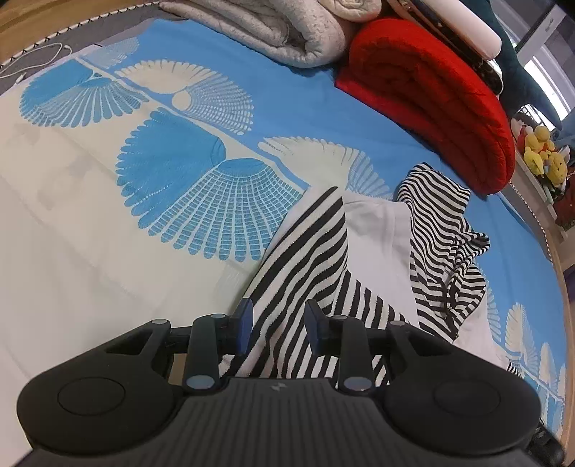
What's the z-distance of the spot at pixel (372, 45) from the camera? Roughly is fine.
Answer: 0.44 m.
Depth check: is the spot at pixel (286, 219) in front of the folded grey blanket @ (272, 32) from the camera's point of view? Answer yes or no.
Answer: Yes.
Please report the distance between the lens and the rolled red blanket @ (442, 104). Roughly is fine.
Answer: 0.47 m.
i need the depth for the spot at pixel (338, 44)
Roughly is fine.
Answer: 0.47 m.
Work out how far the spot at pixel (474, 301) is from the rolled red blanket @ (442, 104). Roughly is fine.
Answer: 0.44 m.
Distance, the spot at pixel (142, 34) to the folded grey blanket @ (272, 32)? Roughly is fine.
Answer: 0.30 m.
